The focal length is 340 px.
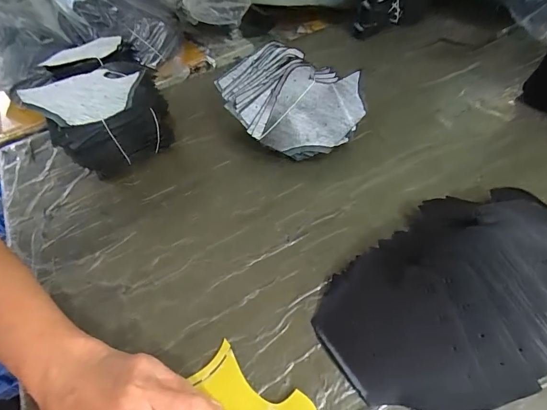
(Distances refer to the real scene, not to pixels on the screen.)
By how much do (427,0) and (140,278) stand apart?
2.346ft

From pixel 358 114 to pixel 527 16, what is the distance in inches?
16.52

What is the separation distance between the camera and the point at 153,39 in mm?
620

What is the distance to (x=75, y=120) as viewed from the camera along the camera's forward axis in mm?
372

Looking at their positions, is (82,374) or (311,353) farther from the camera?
(311,353)

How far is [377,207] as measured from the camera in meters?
0.386

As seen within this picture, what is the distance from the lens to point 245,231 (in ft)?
1.239

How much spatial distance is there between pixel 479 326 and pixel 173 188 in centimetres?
34.9

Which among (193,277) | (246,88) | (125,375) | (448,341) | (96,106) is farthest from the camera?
(246,88)

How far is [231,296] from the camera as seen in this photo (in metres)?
0.325

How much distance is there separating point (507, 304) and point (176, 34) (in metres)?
0.667

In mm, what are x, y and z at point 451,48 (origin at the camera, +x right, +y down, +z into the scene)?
(318, -280, 605)

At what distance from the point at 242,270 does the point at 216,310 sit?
0.047 m

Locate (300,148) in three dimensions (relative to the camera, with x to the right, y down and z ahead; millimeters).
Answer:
(34, -70, 422)

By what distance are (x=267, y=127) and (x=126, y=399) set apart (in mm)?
310

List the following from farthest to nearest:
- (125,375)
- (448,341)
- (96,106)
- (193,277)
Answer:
(96,106) > (193,277) > (448,341) > (125,375)

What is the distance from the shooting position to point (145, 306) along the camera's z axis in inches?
12.77

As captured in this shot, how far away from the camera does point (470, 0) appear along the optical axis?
605mm

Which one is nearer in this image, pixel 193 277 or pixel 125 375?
pixel 125 375

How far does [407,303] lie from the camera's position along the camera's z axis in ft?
0.882

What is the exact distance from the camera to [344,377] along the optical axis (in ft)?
0.889

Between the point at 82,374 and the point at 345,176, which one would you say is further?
the point at 345,176

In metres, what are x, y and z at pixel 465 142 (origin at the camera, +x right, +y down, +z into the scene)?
(0.252, -0.082, 0.445)
